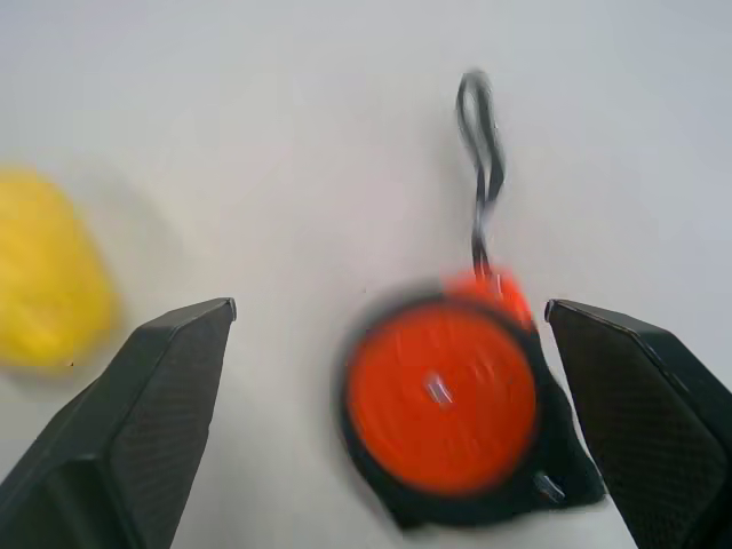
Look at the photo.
Q: Depth reading at the orange-and-black tape measure @ [446, 412]? Use a full sentence.
A: The distance between the lens and the orange-and-black tape measure @ [446, 412] is 97 mm.
Q: Depth comparison between the spot at pixel [45, 299] and the spot at pixel [615, 412]: which is farther? Use a full sentence.
A: Of the spot at pixel [45, 299] and the spot at pixel [615, 412], the more remote from the camera is the spot at pixel [45, 299].
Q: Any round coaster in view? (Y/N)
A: N
Q: distance from camera to the spot at pixel [591, 410]? Use a full sentence.
A: Relative to the camera, the spot at pixel [591, 410] sits at a depth of 84 mm.
